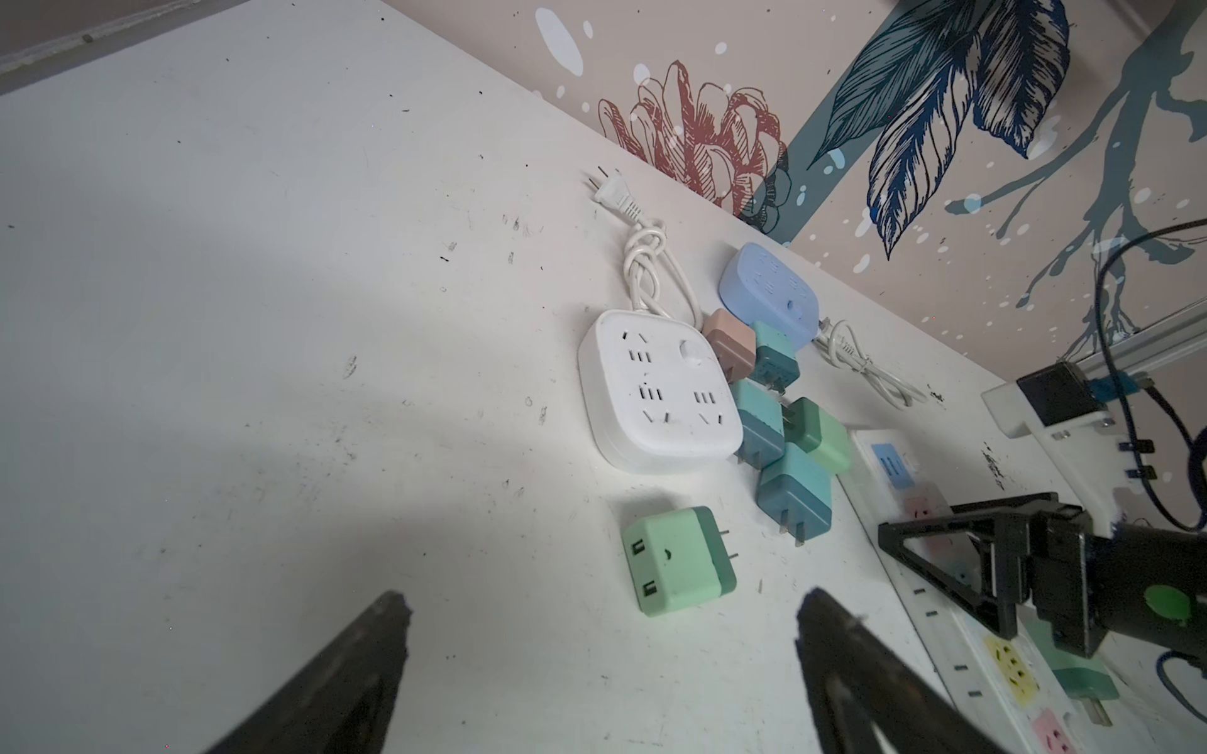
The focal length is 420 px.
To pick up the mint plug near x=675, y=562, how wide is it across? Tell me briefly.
I'd put it at 49 mm.
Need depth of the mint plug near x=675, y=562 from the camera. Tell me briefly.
The mint plug near x=675, y=562 sits about 202 mm away.
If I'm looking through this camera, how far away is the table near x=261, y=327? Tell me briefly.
It's roughly 196 mm from the lens.
